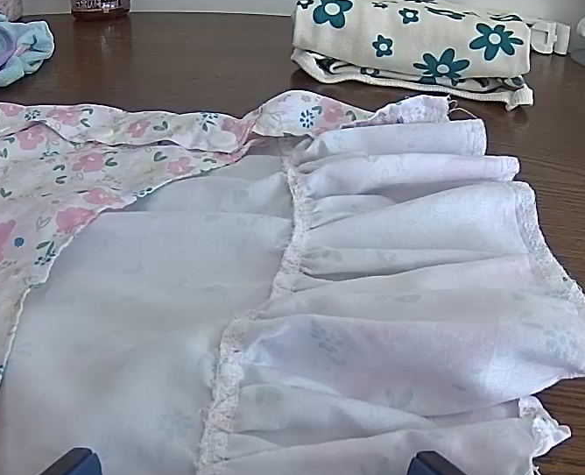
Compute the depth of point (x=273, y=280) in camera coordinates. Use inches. Roughly 9.1 inches
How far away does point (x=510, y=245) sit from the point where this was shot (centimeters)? Roughly 25.3 centimeters
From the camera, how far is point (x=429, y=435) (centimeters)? Roughly 15.9 centimeters
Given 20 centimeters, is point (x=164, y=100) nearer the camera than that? No
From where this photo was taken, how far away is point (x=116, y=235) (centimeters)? Roughly 24.8 centimeters
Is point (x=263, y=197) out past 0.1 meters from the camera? Yes
